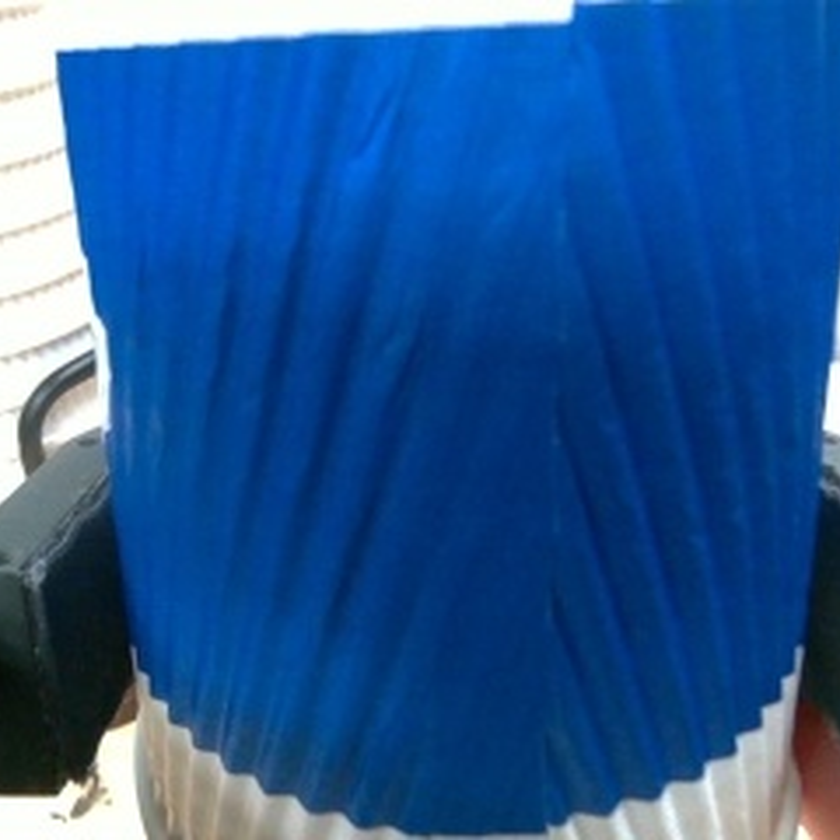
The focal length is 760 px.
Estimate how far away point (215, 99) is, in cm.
4.7
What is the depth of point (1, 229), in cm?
17.7
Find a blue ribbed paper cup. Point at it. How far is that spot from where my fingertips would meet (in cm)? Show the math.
Where the fingertips would meet: pixel (446, 477), depth ≈ 11.2 cm
Blue ribbed paper cup: pixel (460, 421), depth ≈ 4.9 cm
Forward = object depth - fingertip depth = 4.9 - 11.2 = -6.3 cm
Right of the fingertips ≈ -0.4 cm
Down from the fingertips ≈ -0.8 cm
Total distance = sqrt(forward^2 + right^2 + down^2) = sqrt((-6.3)^2 + (-0.4)^2 + (-0.8)^2) = 6.4 cm
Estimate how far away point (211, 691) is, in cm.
6.3
